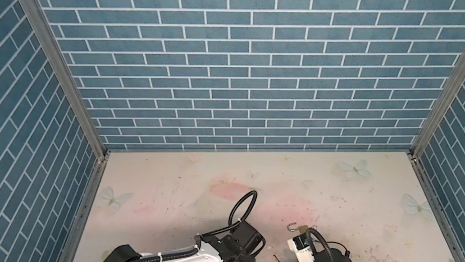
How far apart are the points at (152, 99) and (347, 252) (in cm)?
78.0
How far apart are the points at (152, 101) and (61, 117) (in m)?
0.281
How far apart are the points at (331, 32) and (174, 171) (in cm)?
67.7
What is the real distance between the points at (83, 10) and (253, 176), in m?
0.694
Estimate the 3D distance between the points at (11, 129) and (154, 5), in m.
0.473
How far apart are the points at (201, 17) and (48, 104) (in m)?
0.501
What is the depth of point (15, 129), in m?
0.810
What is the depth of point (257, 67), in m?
1.013
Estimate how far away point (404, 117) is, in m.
1.164
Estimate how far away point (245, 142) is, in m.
1.248
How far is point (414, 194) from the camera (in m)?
1.129
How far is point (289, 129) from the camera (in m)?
1.199
